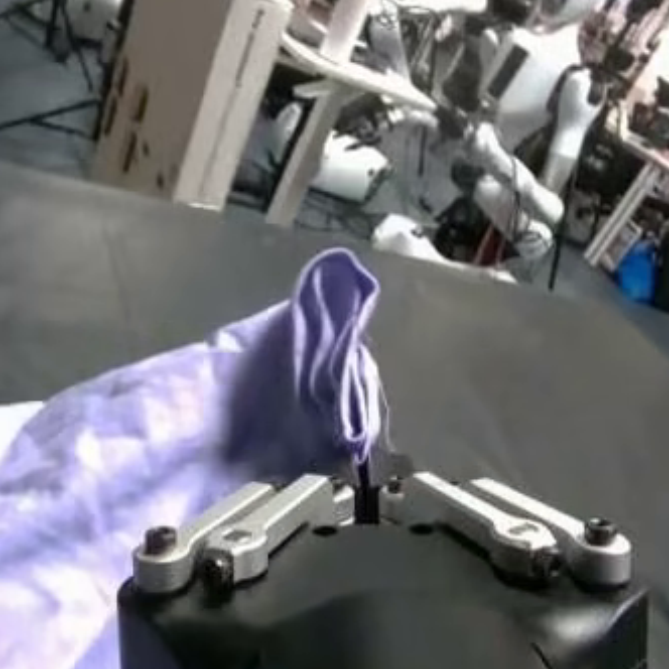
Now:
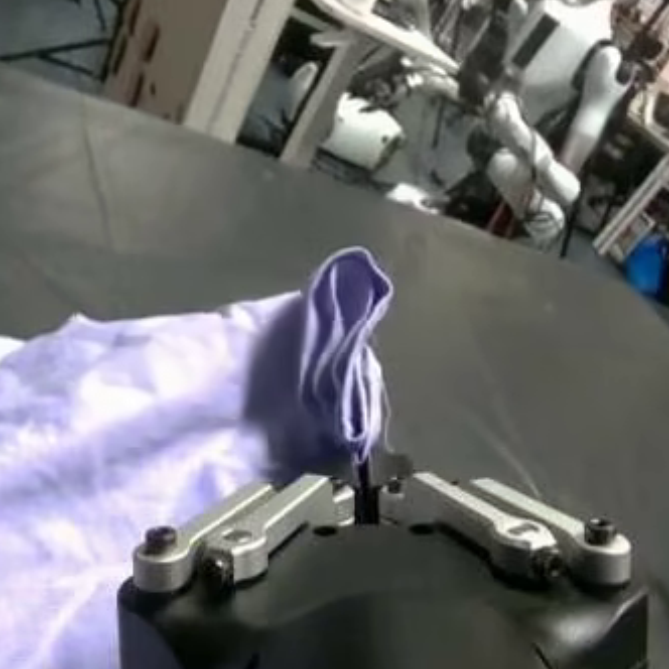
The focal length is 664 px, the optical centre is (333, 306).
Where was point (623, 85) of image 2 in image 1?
[595, 106]
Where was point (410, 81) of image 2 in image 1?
[391, 117]
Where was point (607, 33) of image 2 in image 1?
[576, 57]
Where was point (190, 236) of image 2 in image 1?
[200, 309]
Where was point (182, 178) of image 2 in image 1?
[187, 253]
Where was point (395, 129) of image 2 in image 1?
[381, 162]
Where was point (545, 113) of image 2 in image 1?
[524, 136]
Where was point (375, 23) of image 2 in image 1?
[353, 71]
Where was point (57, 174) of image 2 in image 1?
[78, 264]
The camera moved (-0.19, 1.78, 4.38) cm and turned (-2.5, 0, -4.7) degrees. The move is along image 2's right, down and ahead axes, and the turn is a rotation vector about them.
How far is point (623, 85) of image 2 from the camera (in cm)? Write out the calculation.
Same point in image 1: (595, 106)
Lens distortion: small
Corrected for the turn = (595, 106) rotated by (2.5, 0, 4.7) degrees = (615, 97)
Parallax in y = 97 - 85 = 12 px
Pixels from centre = 97 - 306 = -209 px
Depth = (focal length · move down - pixels from centre · move ahead) / parallax = (664 · 1.78 - (-209) · 4.38) / 12 = (1181.92 - (-915.42)) / 12 = 2097.34 / 12 = 174.8 cm
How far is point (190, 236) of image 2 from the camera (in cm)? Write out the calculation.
Same point in image 1: (200, 309)
Lens distortion: small
Corrected for the turn = (200, 309) rotated by (2.5, 0, 4.7) degrees = (201, 269)
Parallax in y = 269 - 236 = 33 px
Pixels from centre = 269 - 306 = -37 px
Depth = (focal length · move down - pixels from centre · move ahead) / parallax = (664 · 1.78 - (-37) · 4.38) / 33 = (1181.92 - (-162.06)) / 33 = 1343.98 / 33 = 40.7 cm
